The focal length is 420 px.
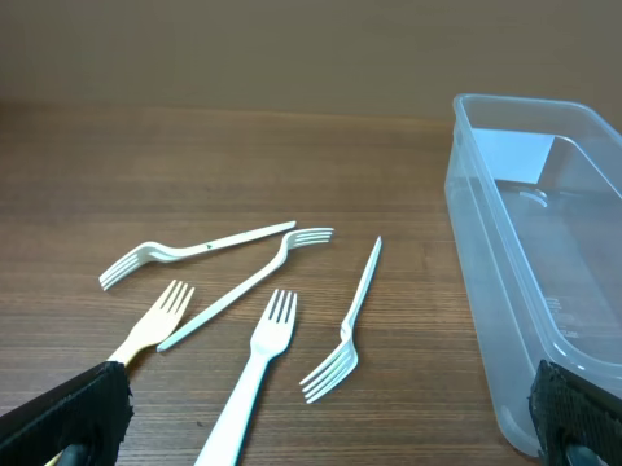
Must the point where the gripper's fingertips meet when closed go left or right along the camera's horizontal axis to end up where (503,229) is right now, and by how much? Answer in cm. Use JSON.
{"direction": "right", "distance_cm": 10.9}

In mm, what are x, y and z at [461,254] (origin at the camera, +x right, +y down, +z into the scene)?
(129, 18, 352)

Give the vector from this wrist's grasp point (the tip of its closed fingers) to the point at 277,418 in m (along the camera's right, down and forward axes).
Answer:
(-0.023, 0.075, 0.152)

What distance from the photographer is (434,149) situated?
0.525 m

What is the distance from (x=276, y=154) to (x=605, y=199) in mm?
342

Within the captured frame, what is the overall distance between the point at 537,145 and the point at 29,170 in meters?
0.538

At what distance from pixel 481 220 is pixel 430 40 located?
34.1cm

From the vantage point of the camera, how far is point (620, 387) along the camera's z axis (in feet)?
0.538

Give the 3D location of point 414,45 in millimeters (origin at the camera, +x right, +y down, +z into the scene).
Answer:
(134, -242, 537)

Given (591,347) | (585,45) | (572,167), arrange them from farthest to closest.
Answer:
(585,45)
(572,167)
(591,347)

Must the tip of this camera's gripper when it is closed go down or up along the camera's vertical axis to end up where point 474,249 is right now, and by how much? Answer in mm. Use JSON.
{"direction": "up", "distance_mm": 22}

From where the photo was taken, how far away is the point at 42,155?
0.493 metres

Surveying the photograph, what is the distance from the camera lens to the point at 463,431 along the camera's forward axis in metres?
0.240

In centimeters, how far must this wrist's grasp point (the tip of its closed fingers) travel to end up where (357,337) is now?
20.5

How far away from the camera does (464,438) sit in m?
0.237

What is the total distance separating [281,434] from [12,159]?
0.447 meters

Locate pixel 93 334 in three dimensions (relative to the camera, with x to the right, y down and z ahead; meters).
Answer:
(-0.148, 0.070, 0.294)

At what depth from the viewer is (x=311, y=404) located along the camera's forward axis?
254 mm

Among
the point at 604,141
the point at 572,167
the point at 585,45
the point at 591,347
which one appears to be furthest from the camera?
the point at 585,45

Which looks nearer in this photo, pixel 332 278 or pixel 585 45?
pixel 332 278

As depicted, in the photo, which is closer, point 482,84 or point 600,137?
point 600,137

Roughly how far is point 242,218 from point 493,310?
0.782 feet

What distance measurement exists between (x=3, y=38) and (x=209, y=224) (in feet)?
1.415

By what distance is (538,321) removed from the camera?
188 millimetres

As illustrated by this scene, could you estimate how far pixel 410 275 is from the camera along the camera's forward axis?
0.344m

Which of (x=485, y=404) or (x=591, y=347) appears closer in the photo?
(x=485, y=404)

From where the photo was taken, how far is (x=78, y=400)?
0.260 feet
